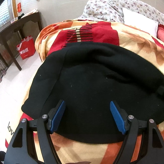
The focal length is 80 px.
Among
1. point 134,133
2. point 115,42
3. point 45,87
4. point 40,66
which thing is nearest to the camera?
point 134,133

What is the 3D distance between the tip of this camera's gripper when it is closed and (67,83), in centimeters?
5.1

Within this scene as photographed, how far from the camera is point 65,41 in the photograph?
229mm

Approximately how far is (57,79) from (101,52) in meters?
0.107

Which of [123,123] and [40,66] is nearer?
[123,123]

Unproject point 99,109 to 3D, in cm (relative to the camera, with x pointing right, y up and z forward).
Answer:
(2.6, -4.1, 11.2)

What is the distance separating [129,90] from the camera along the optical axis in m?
0.125

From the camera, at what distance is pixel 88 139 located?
9.0cm

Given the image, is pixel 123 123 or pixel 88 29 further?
pixel 88 29

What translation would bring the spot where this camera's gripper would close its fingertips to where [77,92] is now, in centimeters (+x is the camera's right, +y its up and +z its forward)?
(-1.6, 1.7, 0.0)

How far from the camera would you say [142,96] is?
0.377ft

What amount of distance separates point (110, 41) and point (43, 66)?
18.8 centimetres

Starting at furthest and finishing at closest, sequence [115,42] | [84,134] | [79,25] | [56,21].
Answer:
[56,21]
[79,25]
[115,42]
[84,134]

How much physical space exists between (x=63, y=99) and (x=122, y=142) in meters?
0.123

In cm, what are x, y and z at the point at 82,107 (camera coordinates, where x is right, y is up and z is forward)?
(0.0, -4.0, 11.4)

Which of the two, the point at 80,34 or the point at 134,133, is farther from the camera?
the point at 80,34

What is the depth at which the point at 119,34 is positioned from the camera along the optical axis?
0.178m

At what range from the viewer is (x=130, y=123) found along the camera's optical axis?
6.0cm

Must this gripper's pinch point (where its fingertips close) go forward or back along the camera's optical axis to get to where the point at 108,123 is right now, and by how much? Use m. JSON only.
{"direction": "back", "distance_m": 0.031}

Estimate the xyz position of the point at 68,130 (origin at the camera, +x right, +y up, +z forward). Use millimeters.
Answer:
(-21, -71, 97)

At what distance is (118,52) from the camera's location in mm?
148

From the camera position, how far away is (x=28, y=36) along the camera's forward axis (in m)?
1.116

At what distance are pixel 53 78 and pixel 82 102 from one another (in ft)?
0.236

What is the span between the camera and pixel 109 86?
0.437 feet

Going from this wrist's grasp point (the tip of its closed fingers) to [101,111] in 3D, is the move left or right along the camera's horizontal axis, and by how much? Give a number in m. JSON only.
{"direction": "right", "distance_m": 0.020}

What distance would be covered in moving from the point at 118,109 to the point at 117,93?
44 mm

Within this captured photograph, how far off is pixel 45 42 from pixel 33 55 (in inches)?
47.22
